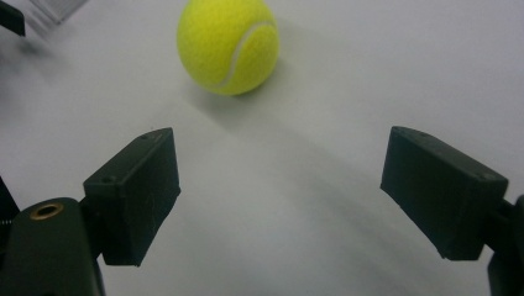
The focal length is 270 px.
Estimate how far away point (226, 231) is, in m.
0.156
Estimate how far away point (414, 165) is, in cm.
8.4
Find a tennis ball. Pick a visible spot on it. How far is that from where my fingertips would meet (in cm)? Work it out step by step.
Where the fingertips would meet: at (282, 168), depth: about 11.2 cm
Tennis ball: at (228, 46), depth: about 14.7 cm
Forward = object depth - fingertip depth = 14.7 - 11.2 = 3.5 cm
Right of the fingertips: about -2.7 cm
Down from the fingertips: about -6.4 cm
Distance = sqrt(forward^2 + right^2 + down^2) = sqrt(3.5^2 + (-2.7)^2 + (-6.4)^2) = 7.8 cm
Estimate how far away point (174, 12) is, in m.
0.262
